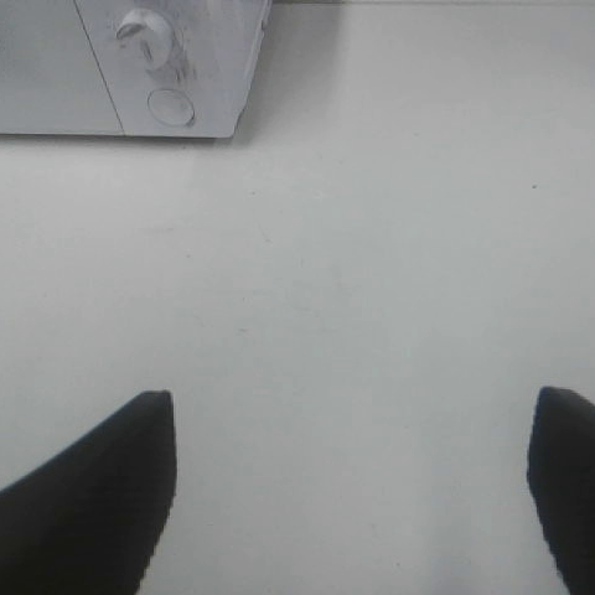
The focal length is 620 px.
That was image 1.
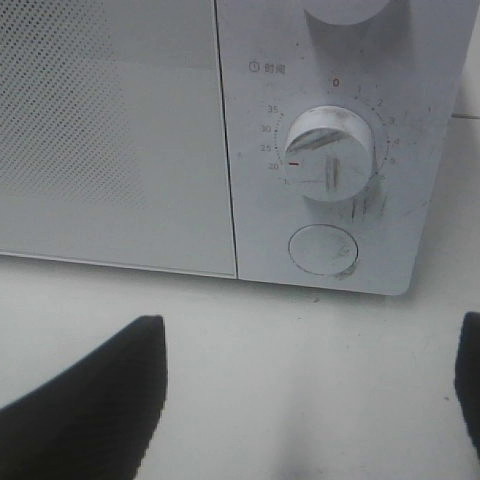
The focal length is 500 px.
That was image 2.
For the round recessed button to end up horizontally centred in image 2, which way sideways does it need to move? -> left
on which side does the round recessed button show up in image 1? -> left
